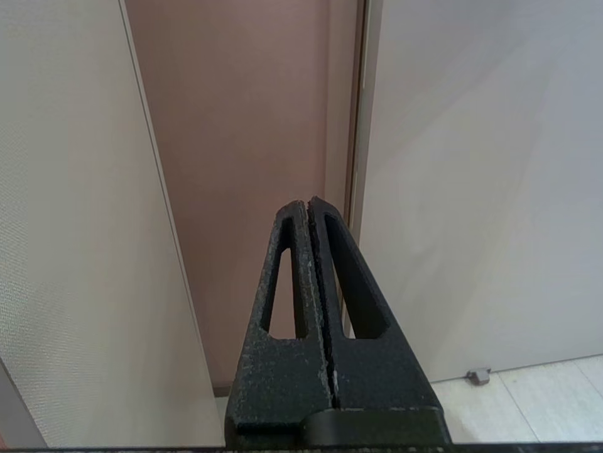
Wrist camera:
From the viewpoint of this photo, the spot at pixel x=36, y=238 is 206 mm away.
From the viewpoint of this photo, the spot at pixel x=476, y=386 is 976 mm away.
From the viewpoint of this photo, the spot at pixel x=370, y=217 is 673 mm away.
